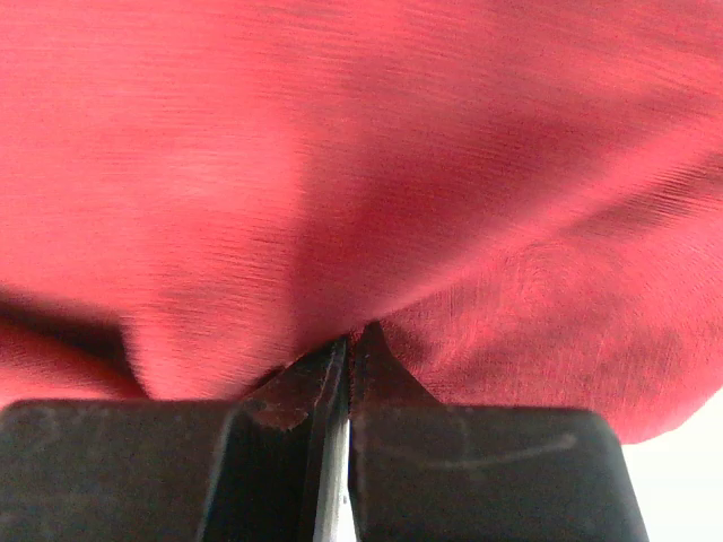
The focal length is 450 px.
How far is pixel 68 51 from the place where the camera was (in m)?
0.079

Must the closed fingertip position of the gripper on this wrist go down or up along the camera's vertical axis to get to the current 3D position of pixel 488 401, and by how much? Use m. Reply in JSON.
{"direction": "down", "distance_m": 0.023}

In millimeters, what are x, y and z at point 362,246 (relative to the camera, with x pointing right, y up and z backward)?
(-2, 5, -109)

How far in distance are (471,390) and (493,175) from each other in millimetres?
69

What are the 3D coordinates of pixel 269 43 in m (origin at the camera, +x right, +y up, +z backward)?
(-0.019, 0.042, -0.081)

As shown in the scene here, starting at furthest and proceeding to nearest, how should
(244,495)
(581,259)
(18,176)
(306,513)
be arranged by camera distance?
(581,259), (18,176), (306,513), (244,495)

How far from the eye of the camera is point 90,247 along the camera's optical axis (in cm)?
10.4

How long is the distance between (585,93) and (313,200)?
60 mm

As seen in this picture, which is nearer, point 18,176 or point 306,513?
point 306,513

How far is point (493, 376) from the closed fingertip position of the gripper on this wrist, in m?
0.047

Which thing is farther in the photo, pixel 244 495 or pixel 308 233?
pixel 308 233

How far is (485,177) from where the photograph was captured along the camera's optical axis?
0.330 feet

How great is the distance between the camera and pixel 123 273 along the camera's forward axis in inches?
4.25

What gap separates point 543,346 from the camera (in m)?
0.131

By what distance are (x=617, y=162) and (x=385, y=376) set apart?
68mm

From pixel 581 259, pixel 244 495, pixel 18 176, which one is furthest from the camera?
pixel 581 259

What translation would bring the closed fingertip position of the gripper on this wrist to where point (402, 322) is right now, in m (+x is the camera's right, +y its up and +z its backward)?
(0.015, 0.003, 0.020)

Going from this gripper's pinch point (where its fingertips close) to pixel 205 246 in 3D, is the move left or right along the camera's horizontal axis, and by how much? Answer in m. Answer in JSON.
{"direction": "left", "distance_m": 0.034}

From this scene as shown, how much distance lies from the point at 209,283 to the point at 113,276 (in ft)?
0.077

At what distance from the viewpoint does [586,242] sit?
115 mm

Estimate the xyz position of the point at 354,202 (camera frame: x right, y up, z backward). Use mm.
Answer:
(-4, 15, -101)

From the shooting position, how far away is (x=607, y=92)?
0.088 meters

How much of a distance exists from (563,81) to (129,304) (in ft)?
0.368

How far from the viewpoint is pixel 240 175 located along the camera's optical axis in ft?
0.312

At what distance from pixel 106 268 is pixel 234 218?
0.036 metres

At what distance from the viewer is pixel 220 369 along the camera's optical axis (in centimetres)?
12.0

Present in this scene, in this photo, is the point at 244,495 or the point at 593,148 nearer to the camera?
the point at 244,495
